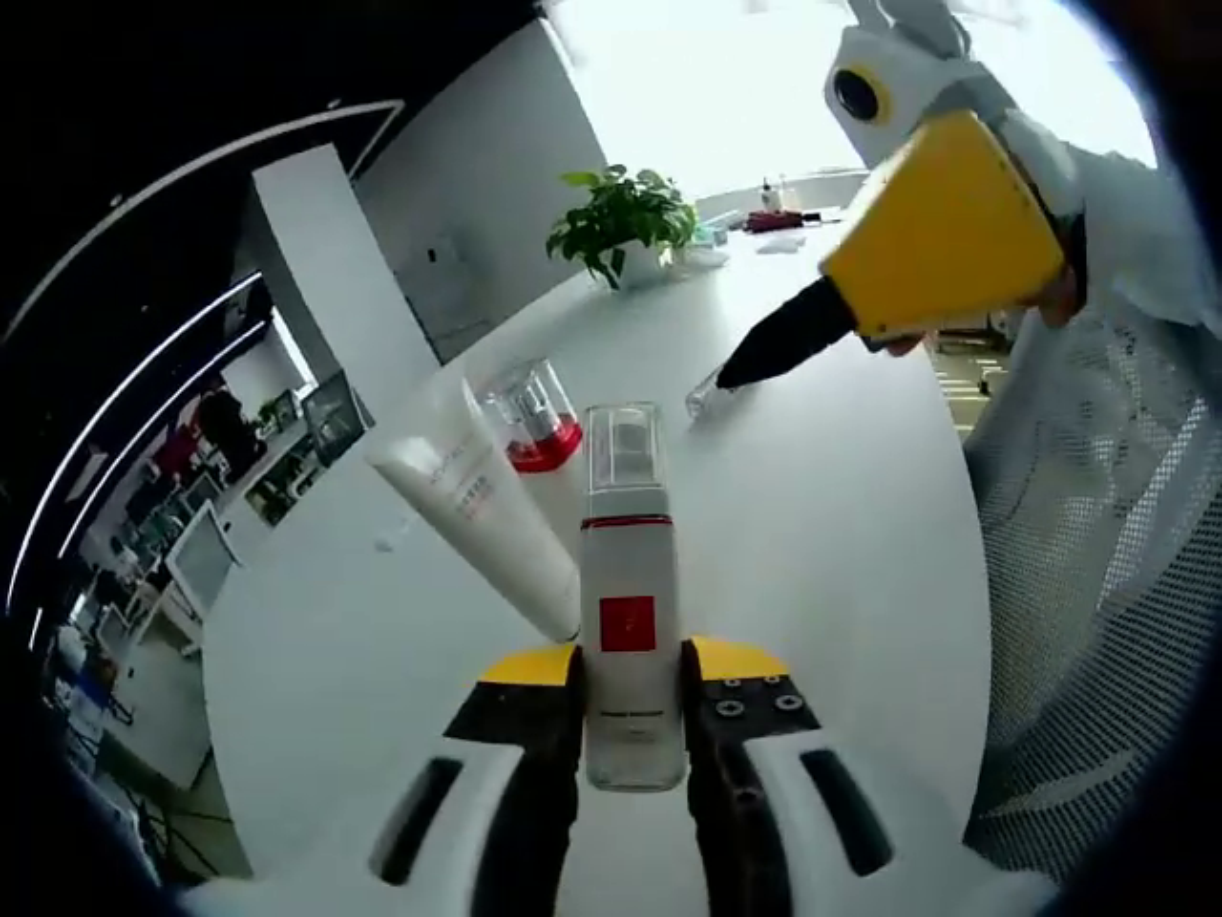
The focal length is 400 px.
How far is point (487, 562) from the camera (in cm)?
17.5
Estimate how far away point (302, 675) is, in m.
0.298
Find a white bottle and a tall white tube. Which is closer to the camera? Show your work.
White bottle: pixel (631, 564), depth ≈ 10.6 cm
Tall white tube: pixel (447, 467), depth ≈ 15.9 cm
Compare the depths: 10.6 < 15.9
Answer: white bottle
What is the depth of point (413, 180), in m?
2.494
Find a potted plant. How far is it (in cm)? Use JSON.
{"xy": [634, 220], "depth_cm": 86.3}
